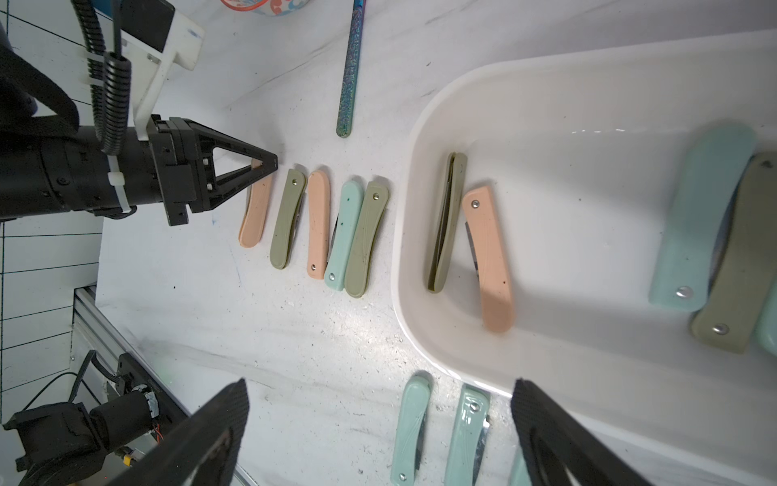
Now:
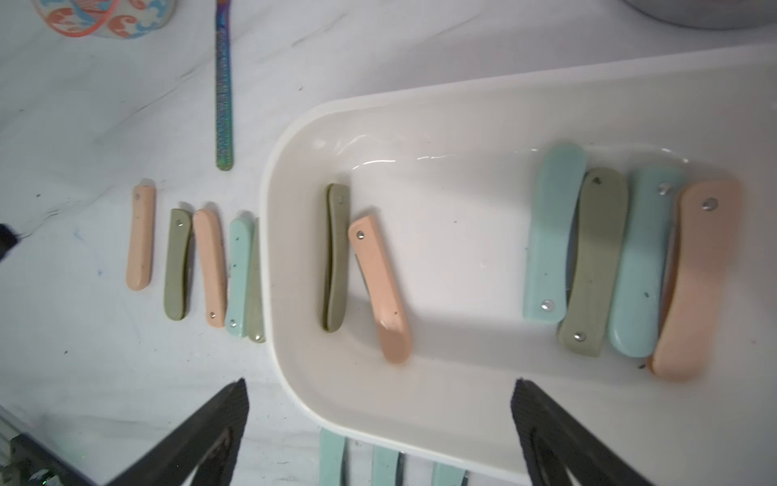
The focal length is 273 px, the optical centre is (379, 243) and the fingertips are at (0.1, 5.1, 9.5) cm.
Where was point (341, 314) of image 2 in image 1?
[443, 278]
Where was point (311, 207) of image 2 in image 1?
[434, 172]
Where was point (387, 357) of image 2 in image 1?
[486, 325]
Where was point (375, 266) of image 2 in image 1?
[487, 235]
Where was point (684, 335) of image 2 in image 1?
out of view
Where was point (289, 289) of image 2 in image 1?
[411, 243]
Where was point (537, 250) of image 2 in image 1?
[678, 234]
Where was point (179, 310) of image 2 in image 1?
[282, 260]
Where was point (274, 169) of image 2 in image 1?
[423, 126]
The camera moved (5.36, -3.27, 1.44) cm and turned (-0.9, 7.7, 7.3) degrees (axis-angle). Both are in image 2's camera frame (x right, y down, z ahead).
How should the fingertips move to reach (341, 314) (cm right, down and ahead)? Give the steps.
Match in image 1: (443, 278)
Lens distortion: small
Corrected for the turn = (443, 278) rotated by (0.9, -7.7, -7.3) degrees = (409, 267)
Disparity in x = 409 - 341 = 68 px
Pixels from centre = 409 - 379 = 30 px
Depth = (focal length * move right - pixels from centre * move ahead) / disparity = (273 * 5.36 - 30 * 1.44) / 68 = (1463.28 - 43.2) / 68 = 1420.08 / 68 = 20.9 cm
Right of the camera ~ -2.9 cm
Down from the camera ~ 5.1 cm
Offset = (right, down, depth) - fingertips = (-2.9, 5.1, 20.9) - (0.1, 5.1, 9.5) = (-3.0, 0.0, 11.4) cm
Would closing now pinch that exact spot? no
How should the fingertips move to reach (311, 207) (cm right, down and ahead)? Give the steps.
Match in image 1: (434, 172)
Lens distortion: small
Corrected for the turn = (434, 172) rotated by (0.9, -7.7, -7.3) degrees = (387, 165)
Disparity in x = 387 - 311 = 76 px
Pixels from centre = 387 - 379 = 8 px
Depth = (focal length * move right - pixels from centre * move ahead) / disparity = (273 * 5.36 - 8 * 1.44) / 76 = (1463.28 - 11.52) / 76 = 1451.76 / 76 = 19.1 cm
Right of the camera ~ -4.7 cm
Down from the camera ~ -2.3 cm
Offset = (right, down, depth) - fingertips = (-4.7, -2.3, 19.1) - (0.1, 5.1, 9.5) = (-4.8, -7.4, 9.6) cm
Would closing now pinch that exact spot? no
